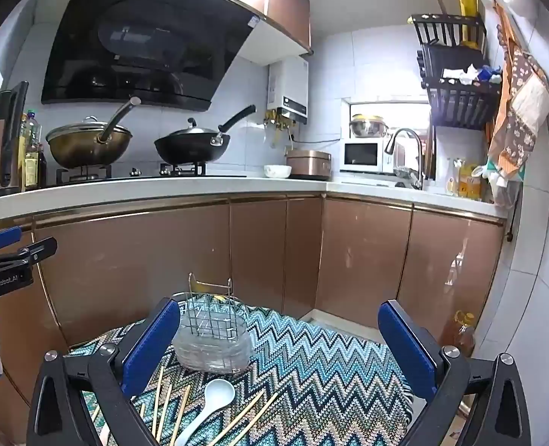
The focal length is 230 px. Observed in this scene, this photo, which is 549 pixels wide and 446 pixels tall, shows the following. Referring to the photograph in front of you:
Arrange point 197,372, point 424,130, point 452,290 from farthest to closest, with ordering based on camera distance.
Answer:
1. point 424,130
2. point 452,290
3. point 197,372

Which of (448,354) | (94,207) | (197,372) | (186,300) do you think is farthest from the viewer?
(186,300)

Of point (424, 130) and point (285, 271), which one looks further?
point (424, 130)

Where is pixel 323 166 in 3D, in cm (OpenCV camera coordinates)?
(33.1, -38.6, 154.1)

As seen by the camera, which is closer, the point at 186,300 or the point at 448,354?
the point at 448,354

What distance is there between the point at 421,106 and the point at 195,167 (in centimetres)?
147.3

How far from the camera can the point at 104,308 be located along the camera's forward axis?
43.1 centimetres

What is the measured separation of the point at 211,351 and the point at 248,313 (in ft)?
0.765

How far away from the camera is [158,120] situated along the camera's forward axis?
3.208ft

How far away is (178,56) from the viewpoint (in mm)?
761

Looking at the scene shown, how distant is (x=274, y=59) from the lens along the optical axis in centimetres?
129.5

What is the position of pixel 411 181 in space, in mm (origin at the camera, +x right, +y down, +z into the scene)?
(802, -250, 1187)

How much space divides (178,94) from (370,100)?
1.285 metres

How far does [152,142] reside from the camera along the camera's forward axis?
980 mm

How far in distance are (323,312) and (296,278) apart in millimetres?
345

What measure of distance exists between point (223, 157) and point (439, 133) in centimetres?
138.8

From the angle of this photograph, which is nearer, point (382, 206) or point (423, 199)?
point (423, 199)

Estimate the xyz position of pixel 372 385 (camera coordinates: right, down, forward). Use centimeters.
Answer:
(17.5, 28.9, 31.5)

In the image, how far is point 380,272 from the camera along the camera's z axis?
1002 mm

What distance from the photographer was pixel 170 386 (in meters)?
0.297

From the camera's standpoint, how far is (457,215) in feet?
2.442

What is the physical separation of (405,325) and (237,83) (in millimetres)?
1576

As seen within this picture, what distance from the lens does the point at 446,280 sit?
2.595 feet
